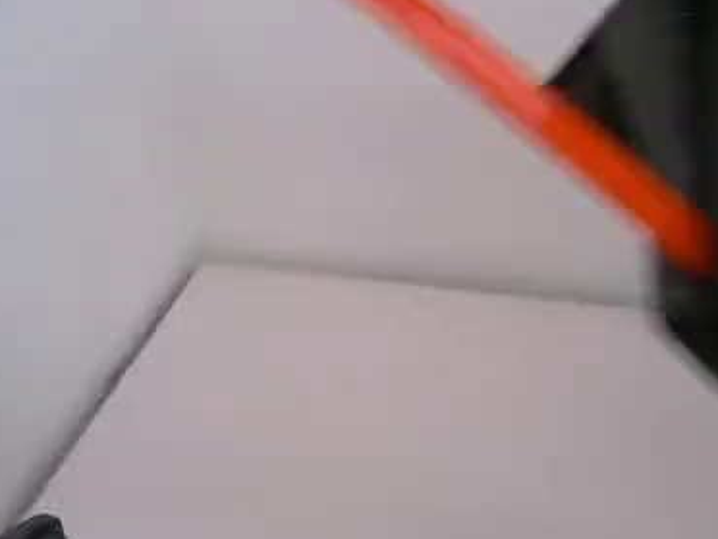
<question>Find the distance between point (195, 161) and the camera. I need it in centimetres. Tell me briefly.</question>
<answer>The depth is 88 centimetres.</answer>
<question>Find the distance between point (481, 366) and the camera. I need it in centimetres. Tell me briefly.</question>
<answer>The depth is 76 centimetres.</answer>
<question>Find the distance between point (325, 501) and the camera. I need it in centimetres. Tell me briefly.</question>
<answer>The depth is 59 centimetres.</answer>
